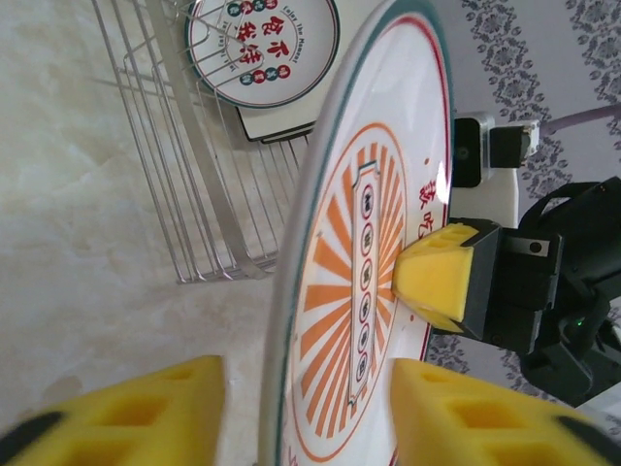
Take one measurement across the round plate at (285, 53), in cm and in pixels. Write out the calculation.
True size ~ 17.0 cm
Edges: (188, 54), (335, 54)
Size in the image = 335 - 188 = 147 px
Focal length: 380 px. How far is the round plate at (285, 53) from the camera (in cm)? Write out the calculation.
Depth = focal length * true size / size in the image = 380 * 17.0 / 147 = 43.9 cm
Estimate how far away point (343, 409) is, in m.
0.11
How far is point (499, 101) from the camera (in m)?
0.67
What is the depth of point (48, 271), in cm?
25.9
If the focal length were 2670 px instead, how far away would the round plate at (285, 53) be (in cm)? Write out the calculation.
Depth = focal length * true size / size in the image = 2670 * 17.0 / 147 = 308.8 cm
